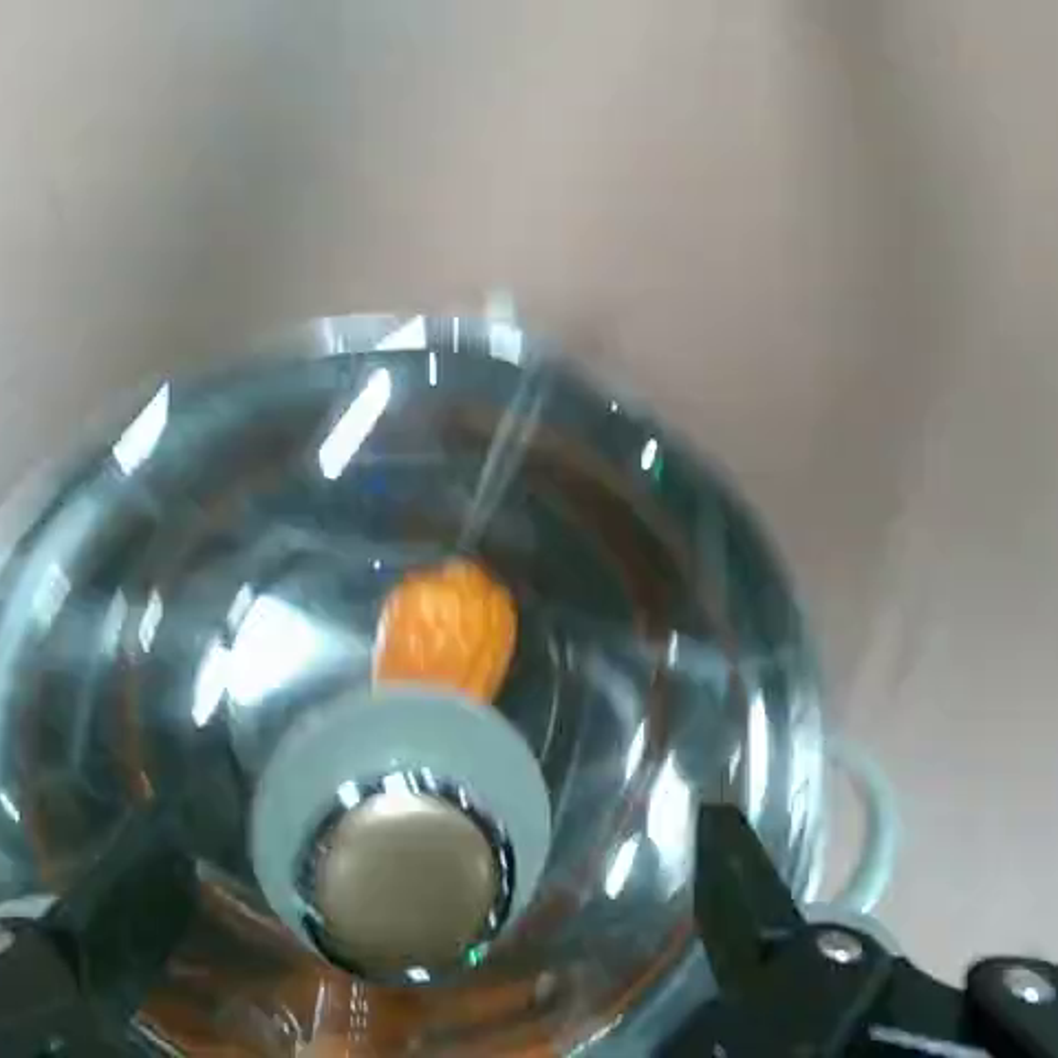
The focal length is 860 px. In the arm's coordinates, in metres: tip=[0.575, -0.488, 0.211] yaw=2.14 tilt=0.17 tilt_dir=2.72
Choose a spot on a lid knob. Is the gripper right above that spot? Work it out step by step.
Lid knob: at (402, 876)
Going straight down, the gripper lands at: (443, 786)
Gap right in the picture ≈ -0.009 m
Gap up in the picture ≈ -0.017 m
Picture right, in the arm's axes = (cos(yaw), sin(yaw)) = (cos(2.14), sin(2.14)) = (-0.539, 0.842)
Picture up, in the arm's axes = (-sin(yaw), cos(yaw)) = (-0.842, -0.539)
Move = gap right × picture right + gap up × picture up = -0.009 × (-0.539, 0.842) + (-0.017) × (-0.842, -0.539) = (0.019, 0.002) m
Target = tip + move = (0.575, -0.488) + (0.019, 0.002) = (0.594, -0.486) m
Length of the move = √(0.019² + 0.002²) = 0.019 m
Lined up (within 0.02 m)? 0.019 < 0.02, so yes
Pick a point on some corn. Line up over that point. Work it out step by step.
Corn: at (439, 624)
Going straight down, the gripper lands at: (443, 786)
Gap right in the picture ≈ 0.005 m
Gap up in the picture ≈ 0.019 m
Picture right, in the arm's axes = (cos(yaw), sin(yaw)) = (cos(2.14), sin(2.14)) = (-0.539, 0.842)
Picture up, in the arm's axes = (-sin(yaw), cos(yaw)) = (-0.842, -0.539)
Move = gap right × picture right + gap up × picture up = 0.005 × (-0.539, 0.842) + 0.019 × (-0.842, -0.539) = (-0.019, -0.006) m
Target = tip + move = (0.575, -0.488) + (-0.019, -0.006) = (0.556, -0.494) m
Length of the move = √((-0.019)² + (-0.006)²) = 0.01992 m
Already lined up (within 0.02 m)? 0.01992 < 0.02, so yes
